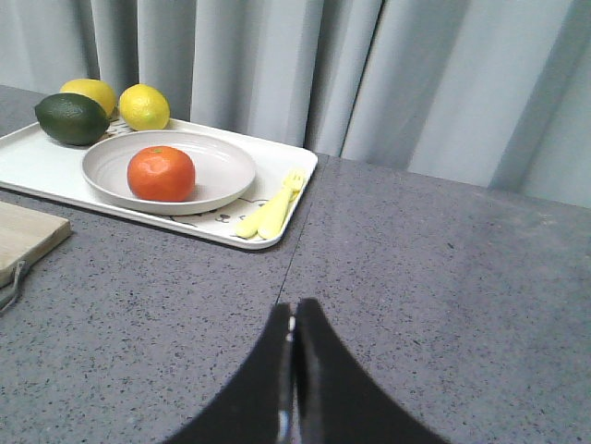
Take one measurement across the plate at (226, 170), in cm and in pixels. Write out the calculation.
Real size ≈ 19.5 cm
Opposite edges: (82, 172), (255, 172)
Apparent size = 255 - 82 = 173 px
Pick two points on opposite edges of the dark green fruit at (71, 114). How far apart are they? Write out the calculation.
Real size ≈ 6.2 cm
Opposite edges: (71, 93), (71, 143)
Apparent size = 143 - 93 = 50 px
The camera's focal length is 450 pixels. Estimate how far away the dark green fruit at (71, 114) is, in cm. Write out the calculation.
Depth = focal length × real size / apparent size = 450 × 6.2 / 50 = 55.8 cm
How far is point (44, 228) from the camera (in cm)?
41.8
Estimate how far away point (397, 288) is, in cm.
44.4
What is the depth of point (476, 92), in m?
0.640
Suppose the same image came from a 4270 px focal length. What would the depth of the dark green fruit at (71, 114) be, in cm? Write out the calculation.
Depth = focal length × real size / apparent size = 4270 × 6.2 / 50 = 529.5 cm
